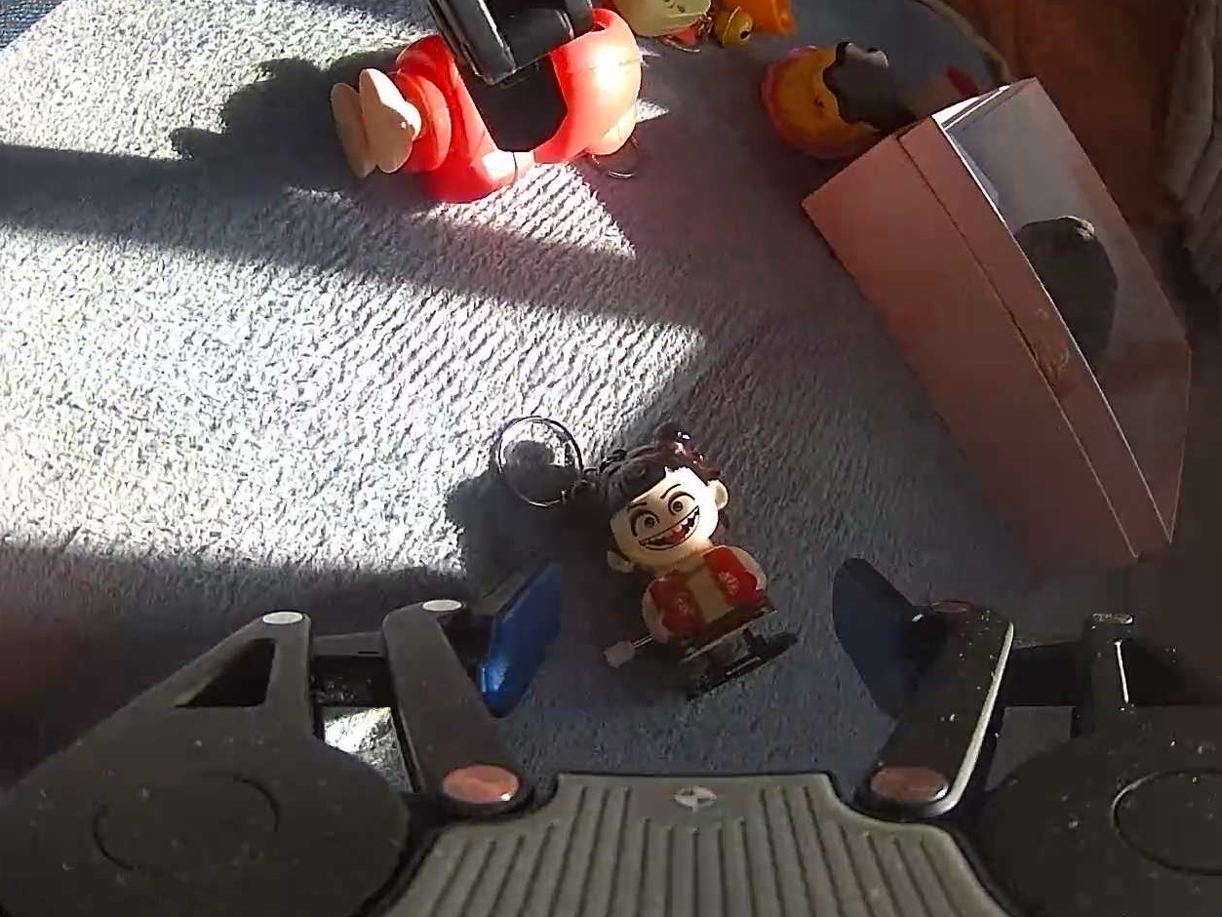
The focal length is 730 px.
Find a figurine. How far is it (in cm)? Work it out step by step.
Pixel: (661, 495)
Edges: (612, 456), (718, 685)
Span in the image = sqrt((718 - 612)^2 + (685 - 456)^2) = 252 px
Real span: about 6.2 cm
Distance = focal length * real span / span in the image = 730 * 6.2 / 252 = 18.0 cm
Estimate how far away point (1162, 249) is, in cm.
55.3
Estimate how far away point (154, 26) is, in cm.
14.5
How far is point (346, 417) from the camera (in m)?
0.153
